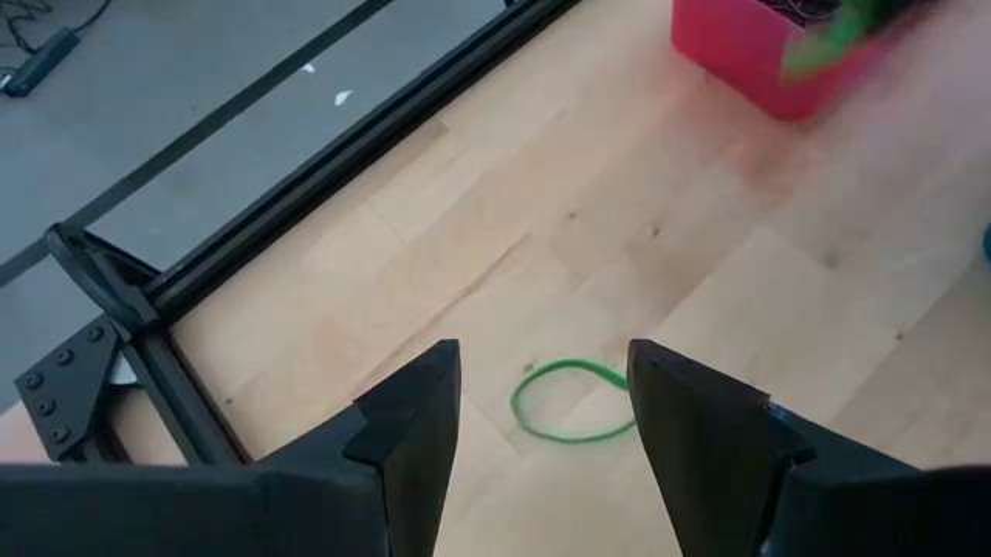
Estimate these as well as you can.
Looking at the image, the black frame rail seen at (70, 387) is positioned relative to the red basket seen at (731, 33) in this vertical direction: down.
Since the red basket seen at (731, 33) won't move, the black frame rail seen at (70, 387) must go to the right in the image to meet it.
